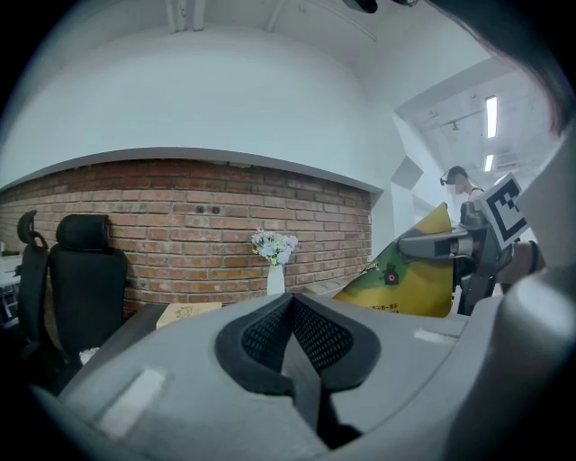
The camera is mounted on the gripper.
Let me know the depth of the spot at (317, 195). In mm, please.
That's 799 mm.

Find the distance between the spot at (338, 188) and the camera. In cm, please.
I'd estimate 87.3 cm.

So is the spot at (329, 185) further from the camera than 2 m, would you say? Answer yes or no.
No.

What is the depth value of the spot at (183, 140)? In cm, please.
It's roughly 40.3 cm from the lens.

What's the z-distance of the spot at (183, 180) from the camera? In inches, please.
Roughly 20.5 in.

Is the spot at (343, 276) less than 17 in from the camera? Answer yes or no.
No.

